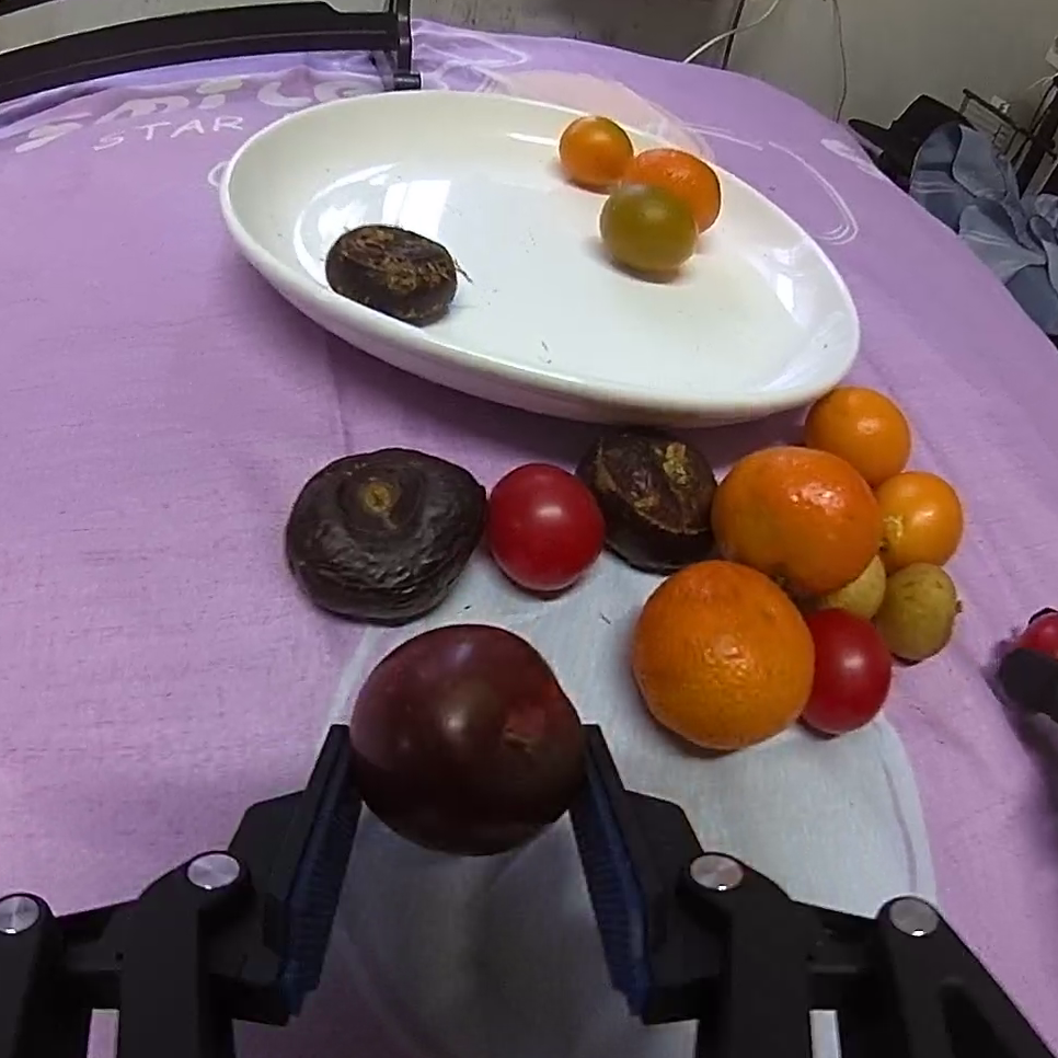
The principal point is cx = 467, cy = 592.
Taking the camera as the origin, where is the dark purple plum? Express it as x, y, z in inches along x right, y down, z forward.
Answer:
(0.0, 0.9, 3.7)
